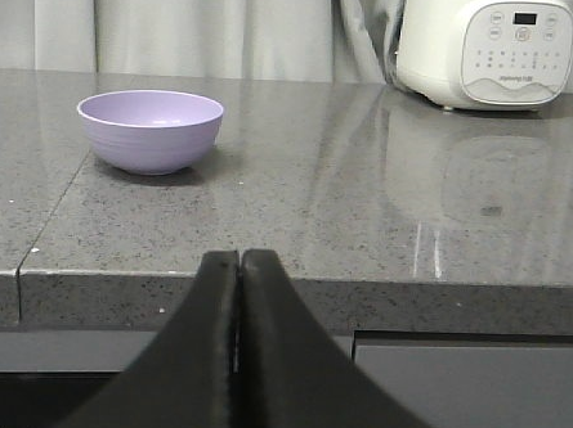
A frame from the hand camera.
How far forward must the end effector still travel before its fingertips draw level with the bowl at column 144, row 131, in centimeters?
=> 39.5 centimeters
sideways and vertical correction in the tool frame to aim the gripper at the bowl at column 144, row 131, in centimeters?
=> 7.6 centimeters to the left, then 11.5 centimeters down
